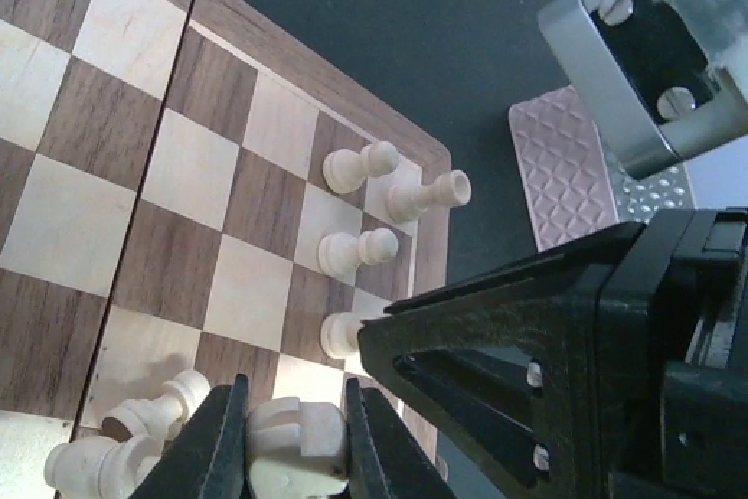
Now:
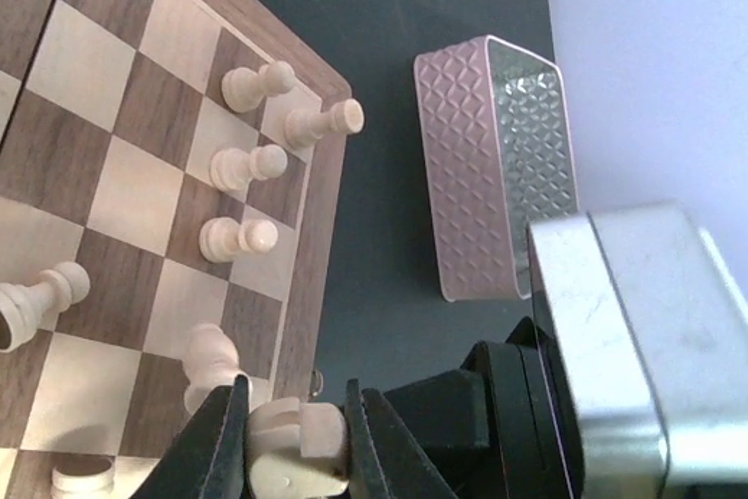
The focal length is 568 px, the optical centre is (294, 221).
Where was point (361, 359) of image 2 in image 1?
hidden
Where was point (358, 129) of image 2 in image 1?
[466, 200]
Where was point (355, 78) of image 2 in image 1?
[451, 139]
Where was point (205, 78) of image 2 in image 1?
[306, 164]
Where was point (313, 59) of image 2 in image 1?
[410, 129]
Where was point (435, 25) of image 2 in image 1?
[526, 72]
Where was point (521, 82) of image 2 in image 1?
hidden
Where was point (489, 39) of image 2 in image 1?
hidden
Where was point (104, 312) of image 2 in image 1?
hidden
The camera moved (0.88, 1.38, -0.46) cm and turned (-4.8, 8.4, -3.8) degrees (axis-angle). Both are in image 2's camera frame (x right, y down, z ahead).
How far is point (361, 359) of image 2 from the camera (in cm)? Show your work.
In image 1: hidden, so can't triangulate
Depth ≈ 30.5 cm
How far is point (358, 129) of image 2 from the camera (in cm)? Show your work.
In image 1: (466, 200)
Lens distortion: small
Without the rotation = (466, 200) rotated by (4.8, -8.4, 3.8) degrees = (382, 162)
Disparity in y = 162 - 129 = 33 px
Pixels from centre = 162 - 221 = -59 px
Depth = (focal length × move down - pixels from centre × move ahead) / disparity = (568 × 1.38 - (-59) × (-0.46)) / 33 = (783.84 - 27.14) / 33 = 756.7 / 33 = 22.9 cm
